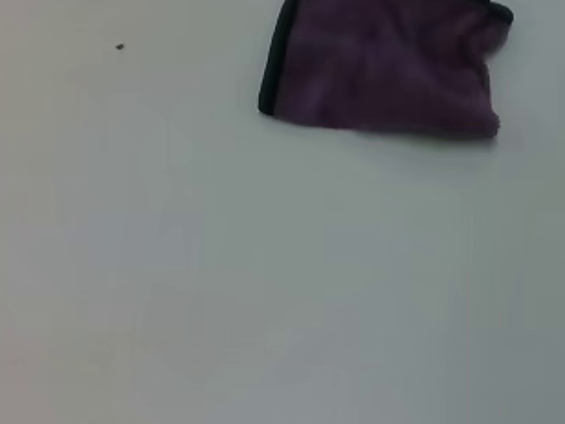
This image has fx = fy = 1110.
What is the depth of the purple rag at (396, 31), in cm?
57.5
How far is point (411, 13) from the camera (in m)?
0.585
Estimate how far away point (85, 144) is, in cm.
54.7
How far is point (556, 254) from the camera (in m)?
0.528
